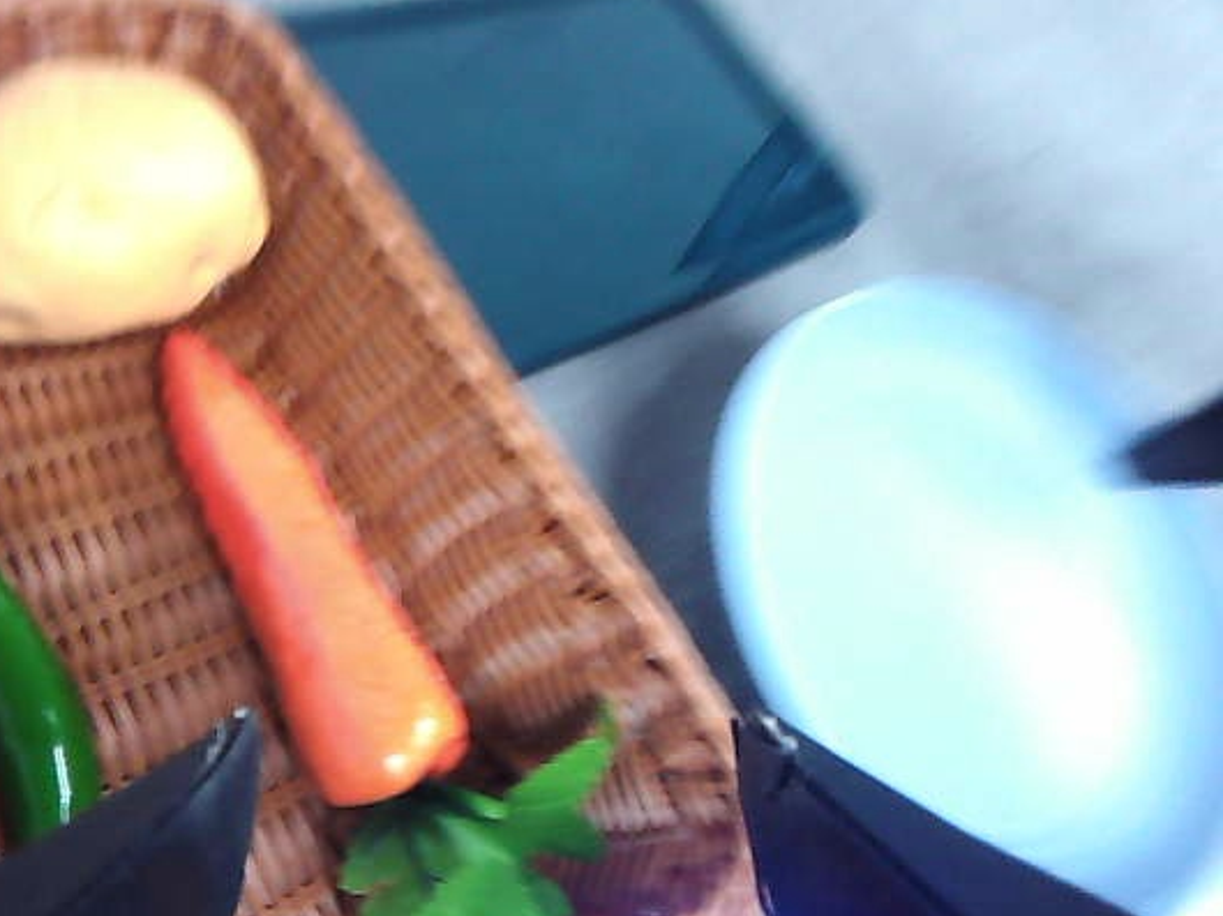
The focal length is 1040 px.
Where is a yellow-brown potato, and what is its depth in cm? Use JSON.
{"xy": [77, 199], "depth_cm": 24.6}
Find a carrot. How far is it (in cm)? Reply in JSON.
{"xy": [312, 589], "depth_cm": 25.1}
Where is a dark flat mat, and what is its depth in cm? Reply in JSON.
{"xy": [554, 153], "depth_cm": 40.7}
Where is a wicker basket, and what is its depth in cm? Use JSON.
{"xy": [508, 536], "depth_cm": 27.3}
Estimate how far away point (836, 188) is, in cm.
46.3
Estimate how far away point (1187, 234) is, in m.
0.570
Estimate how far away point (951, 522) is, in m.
0.393
